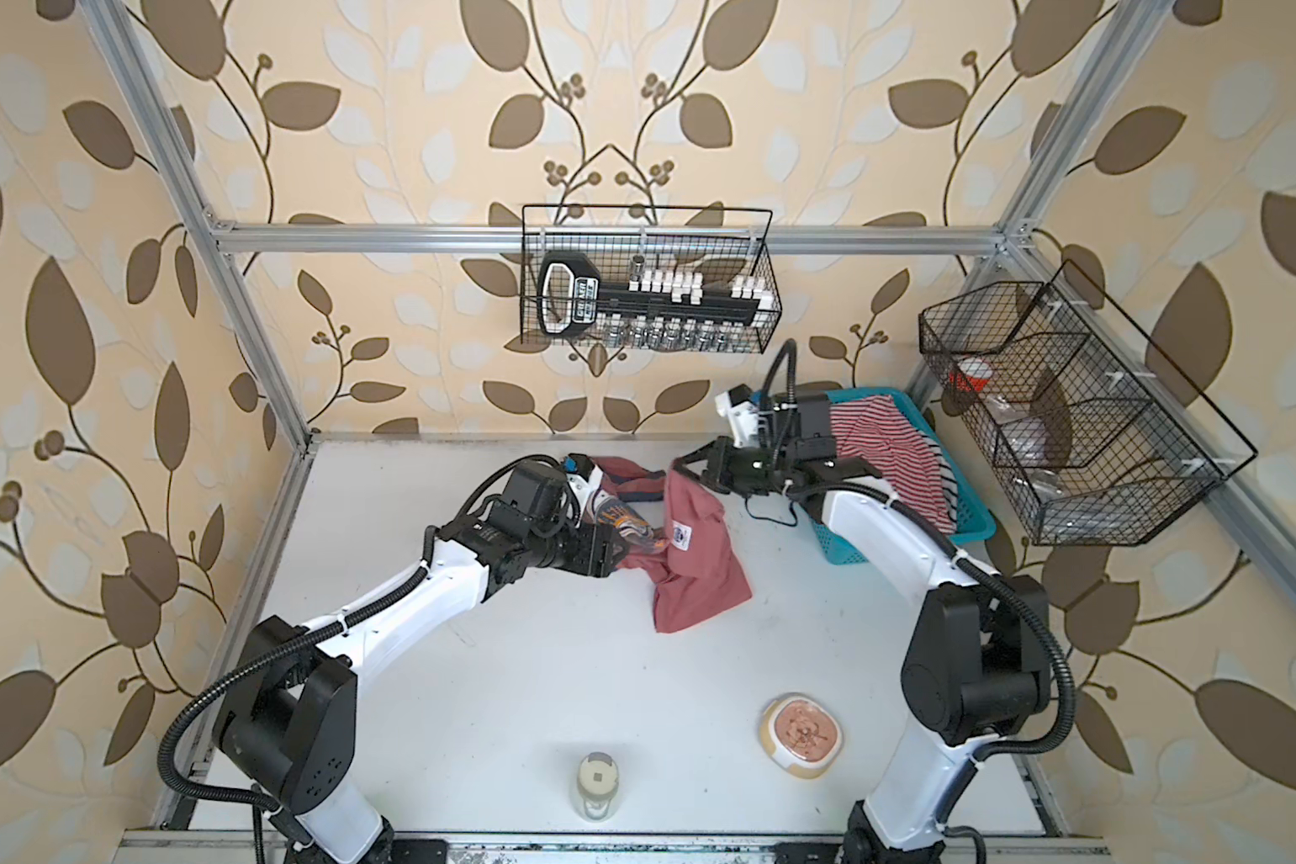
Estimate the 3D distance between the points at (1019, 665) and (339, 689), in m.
0.53
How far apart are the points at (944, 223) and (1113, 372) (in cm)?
34.1
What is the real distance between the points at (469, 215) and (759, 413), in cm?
51.5
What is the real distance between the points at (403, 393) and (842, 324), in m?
0.80
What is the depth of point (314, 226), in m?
0.94
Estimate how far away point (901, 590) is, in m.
0.57
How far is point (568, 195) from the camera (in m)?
0.90
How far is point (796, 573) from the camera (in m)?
1.02
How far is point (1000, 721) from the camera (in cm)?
52.0
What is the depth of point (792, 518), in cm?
78.4
